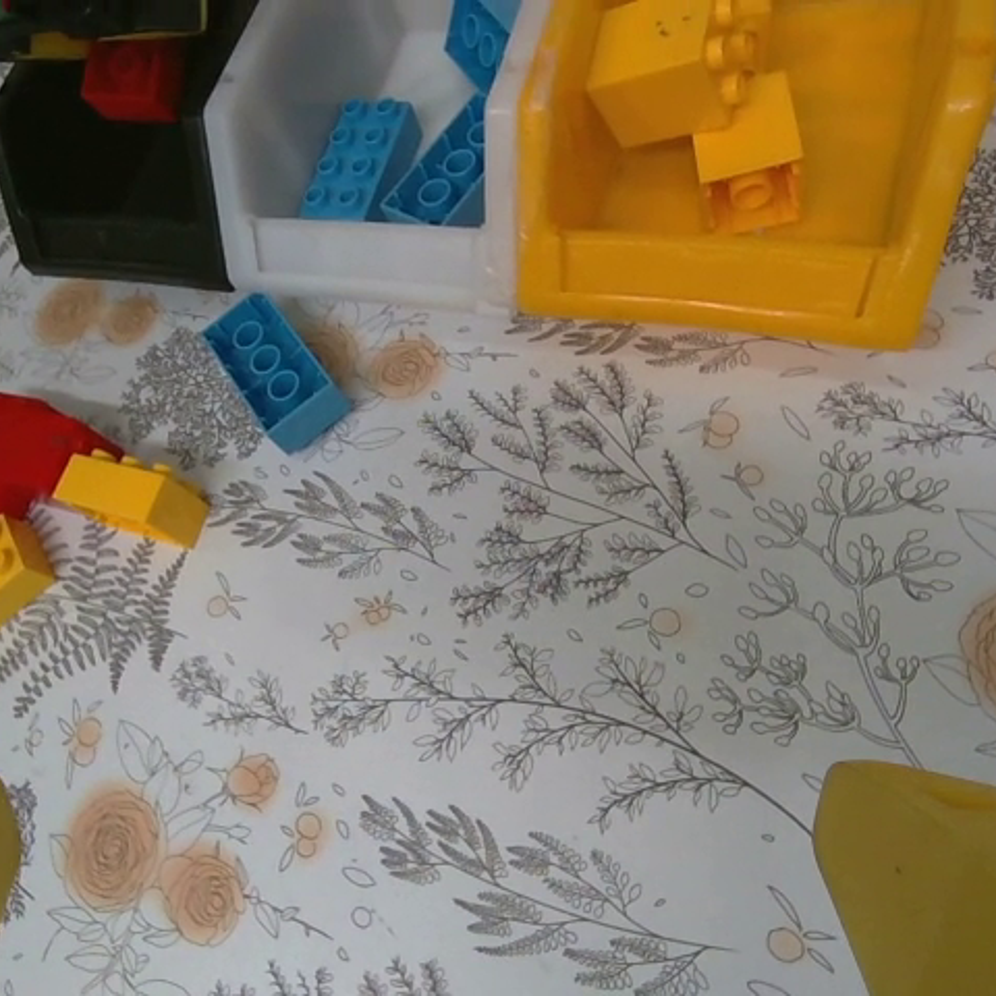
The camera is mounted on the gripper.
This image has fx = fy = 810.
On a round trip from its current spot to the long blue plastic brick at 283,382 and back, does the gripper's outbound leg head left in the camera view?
yes
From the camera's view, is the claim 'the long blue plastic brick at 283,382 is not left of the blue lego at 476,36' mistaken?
yes
